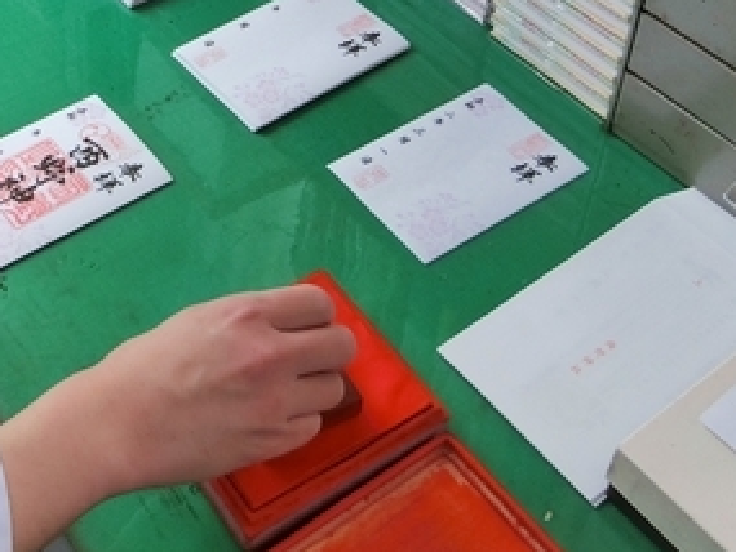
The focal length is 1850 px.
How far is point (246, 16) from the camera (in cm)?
135.8
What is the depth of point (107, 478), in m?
1.037
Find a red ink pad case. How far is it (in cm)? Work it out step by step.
Pixel: (337, 439)
Edges: (238, 542), (404, 359)
Size in pixels = sqrt((404 - 238)**2 + (542 - 359)**2) = 247 px
True size ~ 14.2 cm
Distance = focal length * true size / size in pixels = 1850 * 14.2 / 247 = 106.4 cm
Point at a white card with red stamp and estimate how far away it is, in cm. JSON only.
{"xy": [42, 184], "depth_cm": 124.5}
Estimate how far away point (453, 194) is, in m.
1.219
